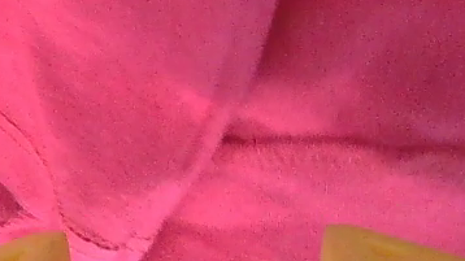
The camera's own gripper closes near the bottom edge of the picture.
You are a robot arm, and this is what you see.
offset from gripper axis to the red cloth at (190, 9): Left: 0.1cm / up: 2.8cm
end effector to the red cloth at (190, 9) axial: 5.4cm
